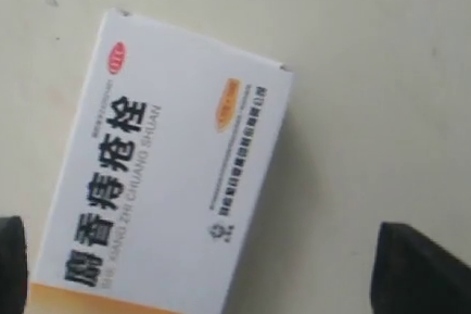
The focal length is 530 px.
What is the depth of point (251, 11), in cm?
18.3
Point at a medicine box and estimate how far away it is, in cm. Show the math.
Pixel: (166, 227)
Edge pixels: (54, 198), (240, 251)
Size in the image = sqrt((240 - 54)**2 + (251 - 198)**2) = 193 px
Physical size ~ 5.7 cm
Distance = focal length * physical size / size in the image = 530 * 5.7 / 193 = 15.7 cm
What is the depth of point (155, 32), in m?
0.148
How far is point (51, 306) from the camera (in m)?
0.154
